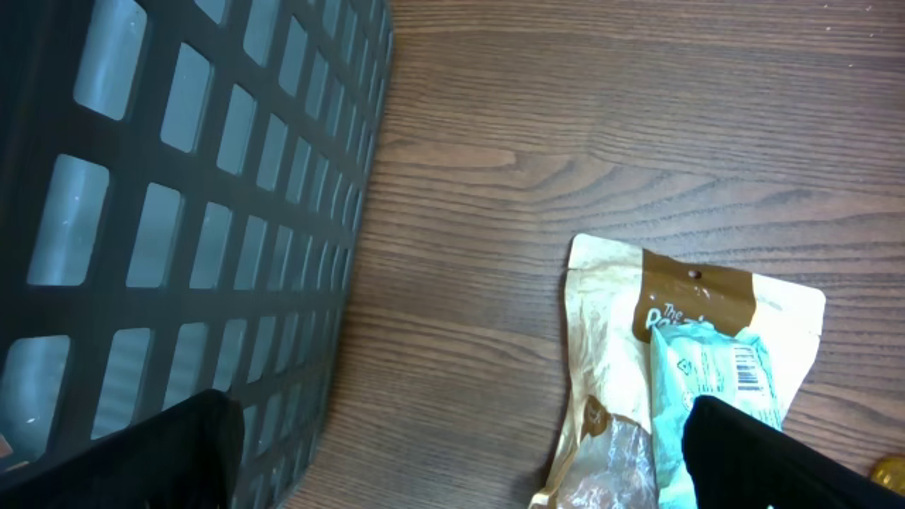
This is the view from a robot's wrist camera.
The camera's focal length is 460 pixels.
**Question:** If the robot turns its camera a little to the left, does the tan snack bag at (637,290) move toward the middle of the view?
**Answer:** no

**Question:** Should the operator aim the camera further right or left to frame the snack pouch at (709,362) in the middle?
**Answer:** right

